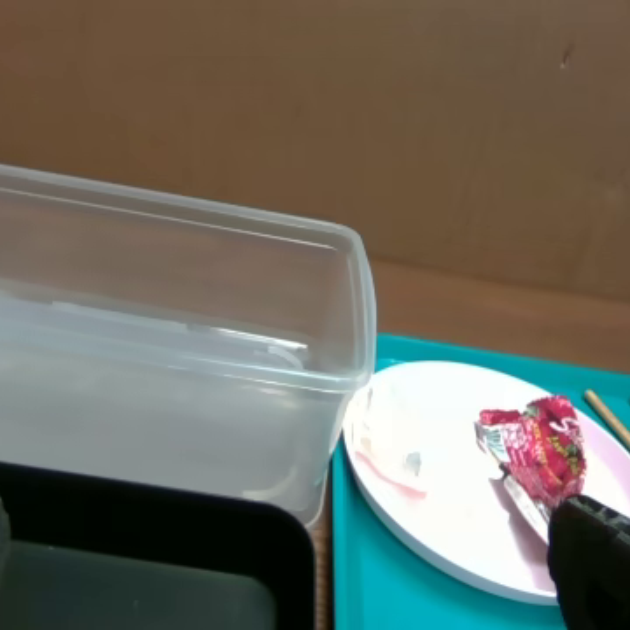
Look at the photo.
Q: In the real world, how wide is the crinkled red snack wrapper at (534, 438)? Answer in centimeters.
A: approximately 5.9 cm
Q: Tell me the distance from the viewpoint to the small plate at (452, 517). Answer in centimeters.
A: approximately 31.3 cm
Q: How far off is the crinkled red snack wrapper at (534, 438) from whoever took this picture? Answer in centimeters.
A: approximately 34.1 cm
